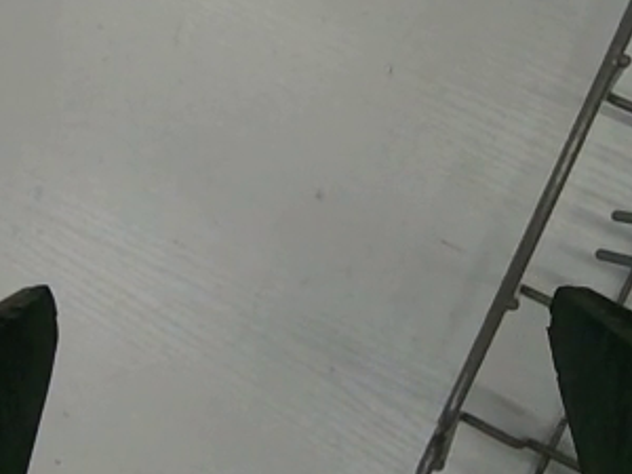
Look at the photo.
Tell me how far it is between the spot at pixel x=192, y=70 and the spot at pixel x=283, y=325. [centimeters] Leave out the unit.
12.5
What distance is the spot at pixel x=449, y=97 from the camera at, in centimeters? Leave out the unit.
35.5
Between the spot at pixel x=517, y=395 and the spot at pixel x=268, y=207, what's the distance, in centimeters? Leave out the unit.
13.5
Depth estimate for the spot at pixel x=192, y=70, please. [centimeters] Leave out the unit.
38.4
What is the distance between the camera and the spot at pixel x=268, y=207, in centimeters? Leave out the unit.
37.7
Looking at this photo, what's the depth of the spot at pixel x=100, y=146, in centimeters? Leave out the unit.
39.6
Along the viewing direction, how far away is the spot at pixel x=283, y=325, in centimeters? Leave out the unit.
37.7
